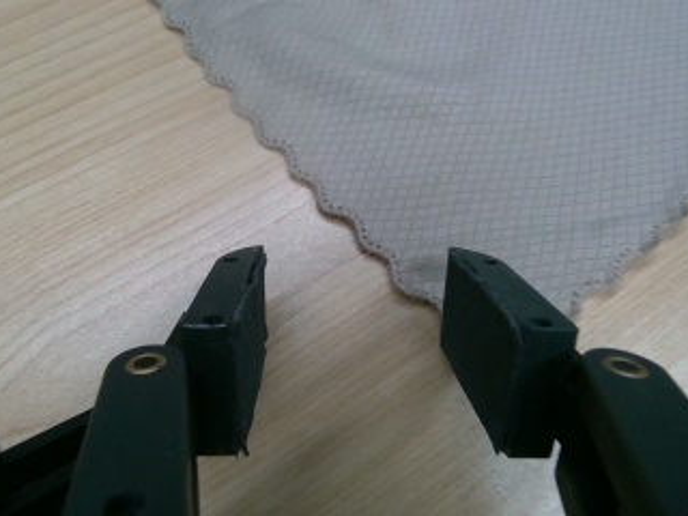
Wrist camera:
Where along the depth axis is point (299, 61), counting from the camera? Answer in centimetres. Around 14.3 cm.
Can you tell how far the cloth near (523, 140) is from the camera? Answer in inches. The cloth near (523, 140) sits about 5.3 in away.
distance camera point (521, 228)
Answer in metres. Estimated at 0.124 m.
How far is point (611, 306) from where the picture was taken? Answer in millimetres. It's roughly 117 mm from the lens.
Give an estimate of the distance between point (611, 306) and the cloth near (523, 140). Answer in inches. Straight line: 2.0 in.
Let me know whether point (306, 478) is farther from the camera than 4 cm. Yes.
